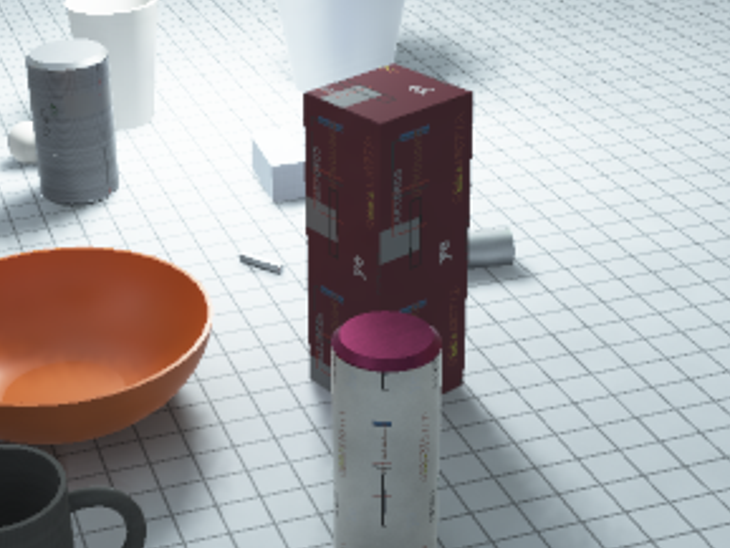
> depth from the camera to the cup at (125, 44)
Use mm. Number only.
1233
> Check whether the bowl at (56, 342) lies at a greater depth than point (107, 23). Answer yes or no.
no
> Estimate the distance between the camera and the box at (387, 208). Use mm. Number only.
804
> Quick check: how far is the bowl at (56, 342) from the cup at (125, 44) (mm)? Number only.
387
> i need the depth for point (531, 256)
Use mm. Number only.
1060
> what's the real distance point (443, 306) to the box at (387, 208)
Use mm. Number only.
90
